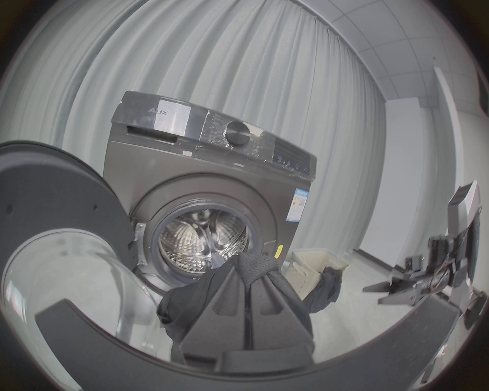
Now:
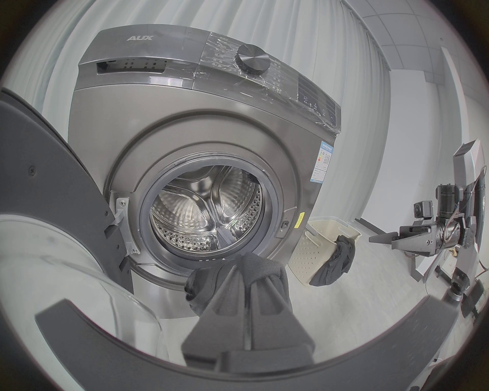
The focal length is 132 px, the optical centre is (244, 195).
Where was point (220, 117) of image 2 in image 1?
[214, 176]
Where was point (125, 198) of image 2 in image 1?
[143, 223]
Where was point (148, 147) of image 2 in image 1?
[164, 193]
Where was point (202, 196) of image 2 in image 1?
[201, 225]
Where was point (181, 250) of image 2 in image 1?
[179, 268]
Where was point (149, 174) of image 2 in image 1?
[163, 210]
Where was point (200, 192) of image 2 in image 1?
[199, 221]
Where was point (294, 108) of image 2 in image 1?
[269, 167]
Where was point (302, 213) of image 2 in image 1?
[281, 246]
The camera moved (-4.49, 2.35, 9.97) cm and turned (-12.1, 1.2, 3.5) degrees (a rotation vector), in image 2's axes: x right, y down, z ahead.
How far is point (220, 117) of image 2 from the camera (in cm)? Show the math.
Same point in image 1: (214, 176)
Lens distortion: too large to triangulate
Depth by eye ≈ 19.6 cm
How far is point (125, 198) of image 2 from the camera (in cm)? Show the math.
Same point in image 1: (143, 223)
Lens distortion: too large to triangulate
Depth by eye ≈ 18.3 cm
